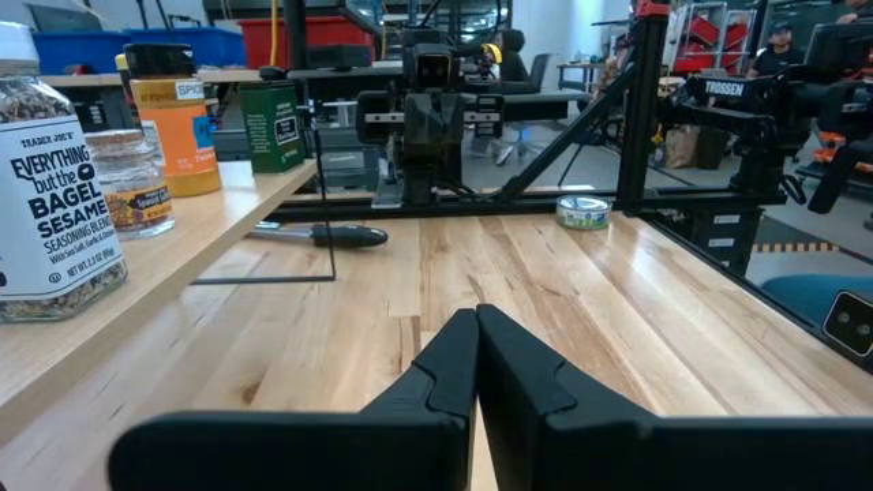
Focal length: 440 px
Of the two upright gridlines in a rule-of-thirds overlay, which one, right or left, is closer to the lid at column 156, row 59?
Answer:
Left
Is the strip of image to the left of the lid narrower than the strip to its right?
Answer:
Yes
